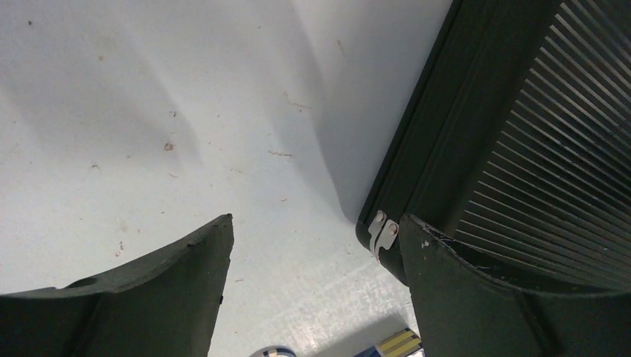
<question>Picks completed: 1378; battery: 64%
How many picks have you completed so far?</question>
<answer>I have completed 1378 picks.</answer>
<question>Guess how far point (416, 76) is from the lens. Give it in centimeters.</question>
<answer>19.5</answer>
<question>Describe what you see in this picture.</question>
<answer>Two dark gripper fingers reach in over a dirty white surface, with a black ribbed object that has a small silver piece at its corner on the right, and part of a yellow and dark item at the bottom.</answer>
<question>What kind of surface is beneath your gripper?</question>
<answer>A white surface with specks of dirt</answer>
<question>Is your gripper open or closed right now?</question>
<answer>Open</answer>
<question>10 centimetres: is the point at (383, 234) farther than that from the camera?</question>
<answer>yep</answer>
